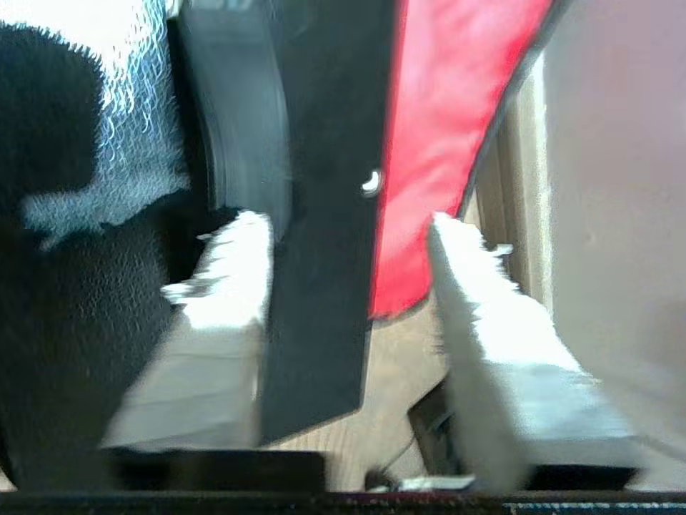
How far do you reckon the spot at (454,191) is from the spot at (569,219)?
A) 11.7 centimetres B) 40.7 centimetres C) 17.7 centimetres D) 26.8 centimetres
A

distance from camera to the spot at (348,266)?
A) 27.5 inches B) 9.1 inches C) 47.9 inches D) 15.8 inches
B

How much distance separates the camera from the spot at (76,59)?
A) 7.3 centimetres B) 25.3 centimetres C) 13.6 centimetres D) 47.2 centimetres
C

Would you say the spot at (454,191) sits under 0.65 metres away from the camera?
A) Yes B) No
A

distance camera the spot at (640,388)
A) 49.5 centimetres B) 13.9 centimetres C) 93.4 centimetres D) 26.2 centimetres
A

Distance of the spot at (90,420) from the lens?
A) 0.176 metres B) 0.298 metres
A

